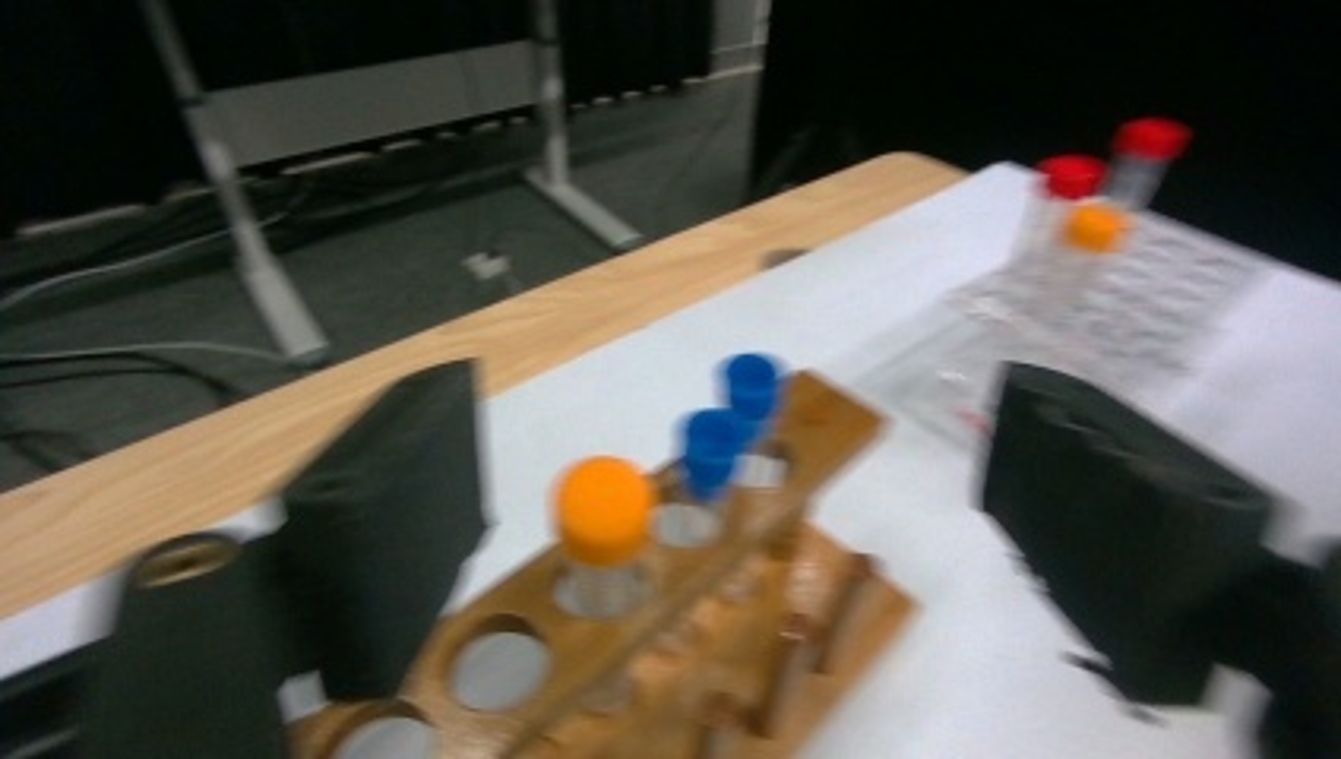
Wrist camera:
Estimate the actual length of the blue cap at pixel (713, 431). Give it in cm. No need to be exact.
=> 2
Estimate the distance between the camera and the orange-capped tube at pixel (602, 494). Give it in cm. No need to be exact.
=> 14
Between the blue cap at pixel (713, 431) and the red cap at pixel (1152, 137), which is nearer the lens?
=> blue cap
